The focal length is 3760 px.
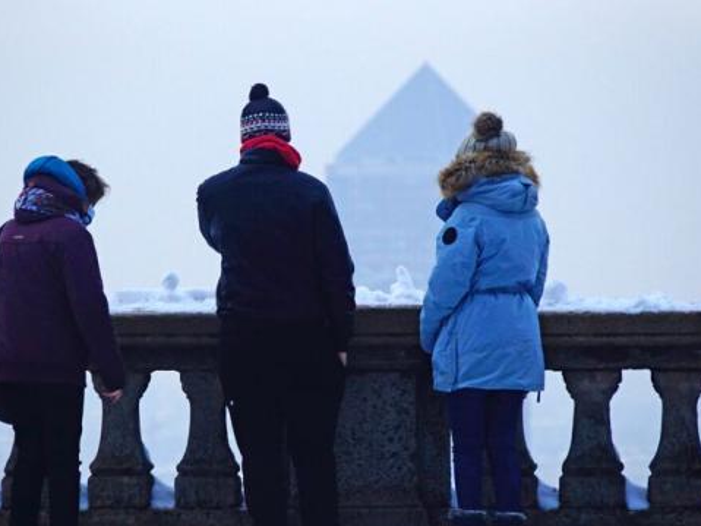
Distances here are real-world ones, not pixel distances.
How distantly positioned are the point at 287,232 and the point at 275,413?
726 mm

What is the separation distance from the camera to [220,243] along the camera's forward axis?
48.5 feet

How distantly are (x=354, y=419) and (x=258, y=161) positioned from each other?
126cm

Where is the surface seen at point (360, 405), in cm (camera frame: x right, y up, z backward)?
(4, -58, -1537)

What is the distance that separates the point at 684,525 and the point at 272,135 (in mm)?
2376

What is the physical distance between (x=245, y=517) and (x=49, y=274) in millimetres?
1532

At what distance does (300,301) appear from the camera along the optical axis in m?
14.5

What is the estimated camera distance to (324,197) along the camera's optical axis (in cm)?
1457

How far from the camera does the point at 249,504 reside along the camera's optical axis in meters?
14.7

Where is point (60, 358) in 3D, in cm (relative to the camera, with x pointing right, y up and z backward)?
(-111, -36, -1439)

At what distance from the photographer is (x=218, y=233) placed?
1473 cm

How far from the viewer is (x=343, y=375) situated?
14649mm

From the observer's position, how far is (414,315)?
15.2 m

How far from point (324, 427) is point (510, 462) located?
0.75 metres

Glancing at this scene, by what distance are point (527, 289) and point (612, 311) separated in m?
0.48

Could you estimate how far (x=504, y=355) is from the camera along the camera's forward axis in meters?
14.6

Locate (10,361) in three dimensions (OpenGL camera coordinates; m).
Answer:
(-1.30, -0.38, -14.38)

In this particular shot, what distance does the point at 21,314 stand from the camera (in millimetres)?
14435
